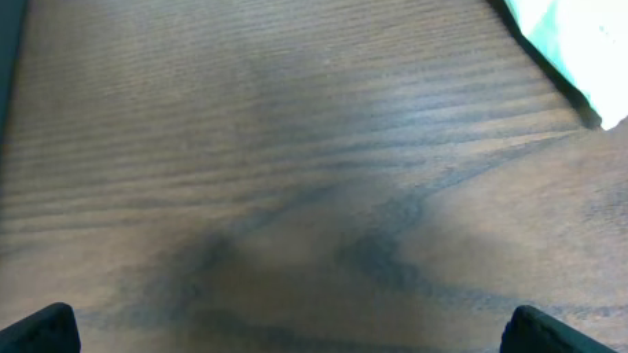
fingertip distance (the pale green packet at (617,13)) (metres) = 0.191
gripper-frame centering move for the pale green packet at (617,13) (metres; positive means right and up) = (0.138, 0.051)
